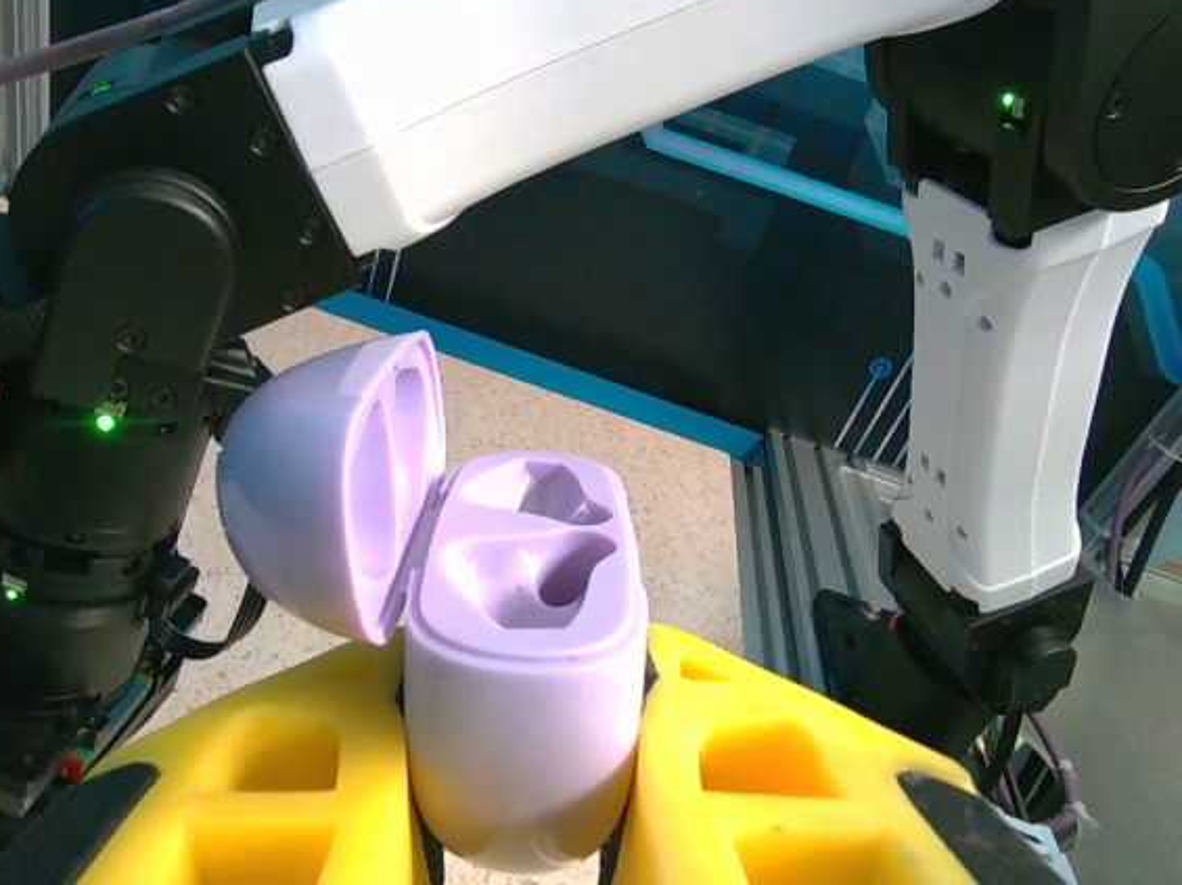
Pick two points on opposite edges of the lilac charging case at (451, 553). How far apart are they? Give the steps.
Physical span ≈ 4.8 cm
Opposite edges: (312, 360), (626, 794)
Apparent span = √((626 − 312)² + (794 − 360)²) = 536 px
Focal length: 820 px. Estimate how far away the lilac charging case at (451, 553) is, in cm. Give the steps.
Distance = focal length × physical span / apparent span = 820 × 4.8 / 536 = 7.3 cm
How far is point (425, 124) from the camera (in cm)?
18.1
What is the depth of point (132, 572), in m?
0.227
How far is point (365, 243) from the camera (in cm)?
18.8
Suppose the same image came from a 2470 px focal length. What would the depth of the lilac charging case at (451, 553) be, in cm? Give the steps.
Distance = focal length × physical span / apparent span = 2470 × 4.8 / 536 = 22.1 cm
